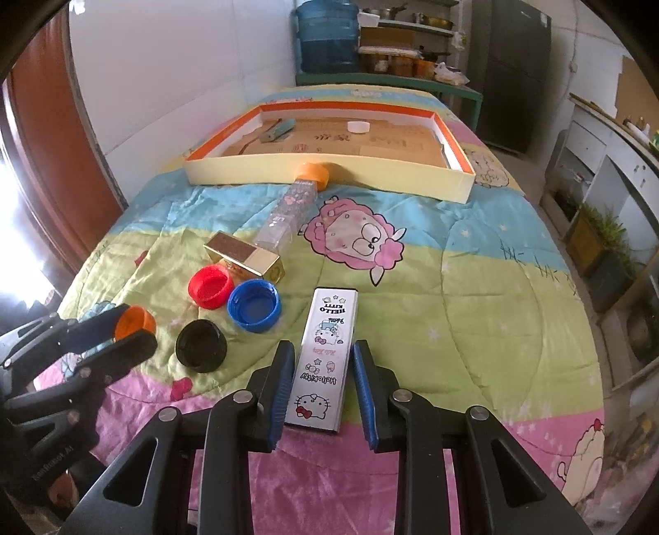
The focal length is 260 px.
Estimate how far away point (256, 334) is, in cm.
14.1
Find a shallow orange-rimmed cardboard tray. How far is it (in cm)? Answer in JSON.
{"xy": [330, 165], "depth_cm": 20.9}
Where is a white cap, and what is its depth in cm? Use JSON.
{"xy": [357, 126], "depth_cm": 29.7}
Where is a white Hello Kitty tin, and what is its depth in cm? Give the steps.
Location: (325, 358)
Endpoints: (299, 354), (348, 362)
Apparent size = √((348 - 299)² + (362 - 354)²) = 50 px
Actual size ≈ 2.4 cm
Depth = focal length · actual size / apparent size = 260 · 2.4 / 50 = 12.5 cm
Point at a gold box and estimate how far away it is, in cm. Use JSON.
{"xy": [247, 257], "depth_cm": 15.5}
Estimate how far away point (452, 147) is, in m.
0.246
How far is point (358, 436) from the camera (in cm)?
10.5
